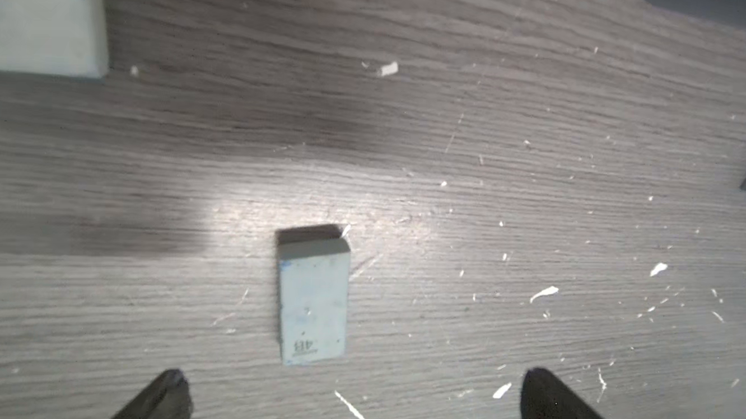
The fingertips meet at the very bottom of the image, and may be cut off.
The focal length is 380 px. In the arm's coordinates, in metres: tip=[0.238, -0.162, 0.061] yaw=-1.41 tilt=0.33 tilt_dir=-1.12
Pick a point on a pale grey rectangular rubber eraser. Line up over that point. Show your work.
Pale grey rectangular rubber eraser: pixel (313, 262)
Spot straight below the gripper: (311, 291)
Error right in the picture ~ 0.002 m
Error up in the picture ~ 0.010 m
Picture right, in the arm's axes = (cos(yaw), sin(yaw)) = (cos(-1.41), sin(-1.41)) = (0.160, -0.987)
Picture up, in the arm's axes = (-sin(yaw), cos(yaw)) = (0.987, 0.160)
Move = error right * picture right + error up * picture up = 0.002 * (0.160, -0.987) + 0.010 * (0.987, 0.160) = (0.010, 0.000) m
Goal = tip + move = (0.238, -0.162) + (0.010, 0.000) = (0.248, -0.162) m
Length of the move = sqrt(0.010**2 + 0.000**2) = 0.010 m
Lined up before the move (within 0.02 m)? 0.010 < 0.02, so yes
